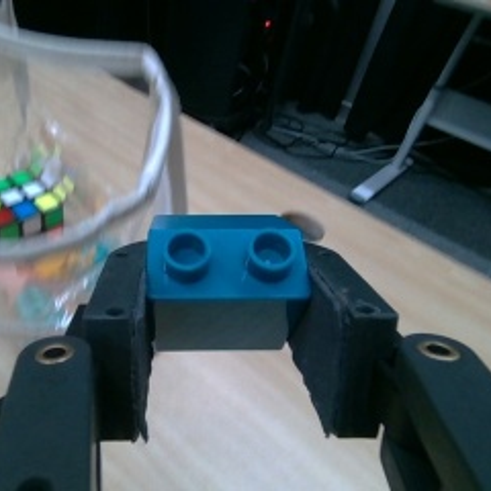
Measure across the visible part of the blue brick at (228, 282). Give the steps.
Actual size ≈ 3.1 cm
Opposite edges: (148, 282), (307, 282)
Apparent size = 307 - 148 = 159 px
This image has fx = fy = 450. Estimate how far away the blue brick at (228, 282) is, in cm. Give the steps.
Depth = focal length · actual size / apparent size = 450 · 3.1 / 159 = 8.8 cm
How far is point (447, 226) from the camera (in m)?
1.695
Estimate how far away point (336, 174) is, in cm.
187.4
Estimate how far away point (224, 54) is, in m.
1.678
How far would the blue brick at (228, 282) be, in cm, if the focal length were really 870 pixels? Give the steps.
Depth = focal length · actual size / apparent size = 870 · 3.1 / 159 = 17.0 cm
